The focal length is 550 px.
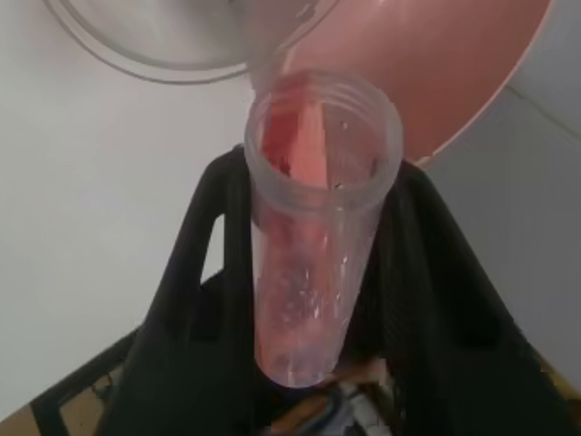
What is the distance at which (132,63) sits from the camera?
23.3 centimetres

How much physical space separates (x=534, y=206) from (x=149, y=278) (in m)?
0.340

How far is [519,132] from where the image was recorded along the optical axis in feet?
1.489

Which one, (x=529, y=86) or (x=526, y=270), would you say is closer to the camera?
(x=529, y=86)

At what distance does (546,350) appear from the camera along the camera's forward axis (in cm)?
52.5

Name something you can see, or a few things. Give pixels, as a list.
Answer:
- tube (312, 239)

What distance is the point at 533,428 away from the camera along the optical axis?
69mm

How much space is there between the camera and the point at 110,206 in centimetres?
28.6

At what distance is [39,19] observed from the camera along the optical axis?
0.198 m

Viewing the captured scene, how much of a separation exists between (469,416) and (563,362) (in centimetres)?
50.7

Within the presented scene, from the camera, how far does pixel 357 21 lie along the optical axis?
0.279 m

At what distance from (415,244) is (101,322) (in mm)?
301

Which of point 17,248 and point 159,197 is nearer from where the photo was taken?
point 17,248

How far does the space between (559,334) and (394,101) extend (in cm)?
32.8

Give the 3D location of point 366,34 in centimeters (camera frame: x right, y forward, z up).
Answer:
(3.9, 28.4, 9.6)

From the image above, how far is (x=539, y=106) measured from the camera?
0.419 metres

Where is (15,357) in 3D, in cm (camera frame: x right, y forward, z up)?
(-16.7, 32.7, -8.5)

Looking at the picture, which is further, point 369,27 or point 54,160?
point 369,27
